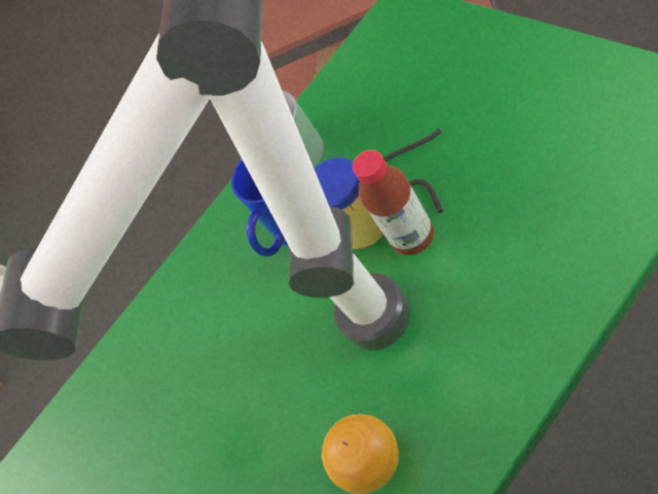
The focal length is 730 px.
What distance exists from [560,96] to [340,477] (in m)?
0.478

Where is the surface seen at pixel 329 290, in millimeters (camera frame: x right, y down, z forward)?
(0, 39, 646)

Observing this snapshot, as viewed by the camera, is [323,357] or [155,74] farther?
[323,357]

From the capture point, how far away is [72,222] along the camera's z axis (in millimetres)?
470

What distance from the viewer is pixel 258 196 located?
85.6 centimetres

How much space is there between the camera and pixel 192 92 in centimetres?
42.3

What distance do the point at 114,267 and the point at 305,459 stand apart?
5.250 feet

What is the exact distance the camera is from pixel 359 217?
0.766 meters

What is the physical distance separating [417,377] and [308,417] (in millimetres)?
121

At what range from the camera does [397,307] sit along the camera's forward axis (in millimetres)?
726

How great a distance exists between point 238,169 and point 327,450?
12.99 inches

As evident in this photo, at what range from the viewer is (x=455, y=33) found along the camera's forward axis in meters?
0.918

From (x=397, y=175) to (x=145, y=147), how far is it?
0.321 meters

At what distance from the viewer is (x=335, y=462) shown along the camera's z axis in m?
0.646

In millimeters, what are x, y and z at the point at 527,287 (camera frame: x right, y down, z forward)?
(197, 40, 718)

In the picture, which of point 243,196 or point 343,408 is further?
point 243,196

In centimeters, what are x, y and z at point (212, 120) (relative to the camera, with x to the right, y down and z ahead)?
(-37.5, -40.5, 233.0)

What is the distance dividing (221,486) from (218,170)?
155.7 cm

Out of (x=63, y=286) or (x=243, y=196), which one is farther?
(x=243, y=196)

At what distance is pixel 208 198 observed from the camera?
2.172m

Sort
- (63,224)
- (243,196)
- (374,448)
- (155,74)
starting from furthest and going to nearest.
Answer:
(243,196), (374,448), (63,224), (155,74)

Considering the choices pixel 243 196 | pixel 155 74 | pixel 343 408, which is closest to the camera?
pixel 155 74

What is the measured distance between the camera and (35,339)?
19.89 inches
